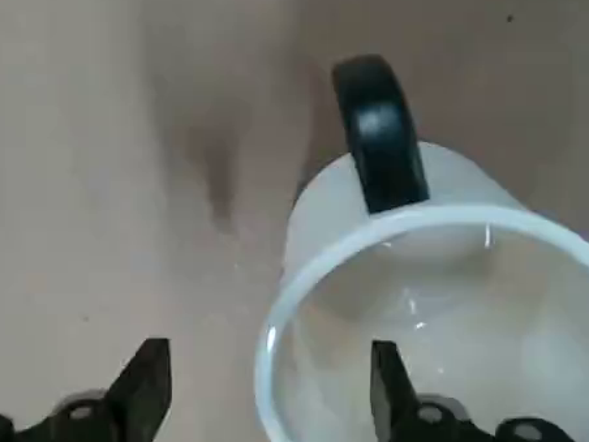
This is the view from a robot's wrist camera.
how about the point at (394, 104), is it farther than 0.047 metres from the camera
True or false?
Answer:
True
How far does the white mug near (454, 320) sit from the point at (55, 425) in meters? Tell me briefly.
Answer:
Just about 0.158 metres.
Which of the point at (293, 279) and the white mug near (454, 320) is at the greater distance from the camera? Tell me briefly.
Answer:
That's the white mug near (454, 320).
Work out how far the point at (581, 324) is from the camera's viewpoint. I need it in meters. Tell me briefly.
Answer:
About 0.142 metres.
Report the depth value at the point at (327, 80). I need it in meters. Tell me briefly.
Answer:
I'd say 0.183 metres.
